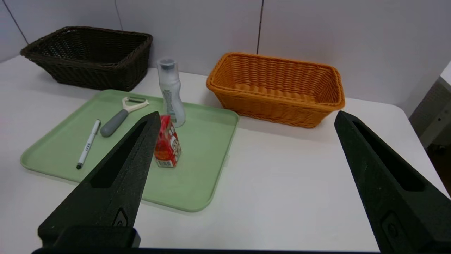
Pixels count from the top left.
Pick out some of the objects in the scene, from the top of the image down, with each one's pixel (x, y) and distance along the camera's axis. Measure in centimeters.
- dark brown wicker basket: [97, 58], 72.7 cm
- clear plastic bottle: [170, 83], 43.9 cm
- orange wicker basket: [289, 92], 61.6 cm
- gray vegetable peeler: [112, 125], 49.0 cm
- green tray: [205, 137], 49.2 cm
- red juice carton: [167, 151], 39.8 cm
- white marker pen: [81, 160], 43.1 cm

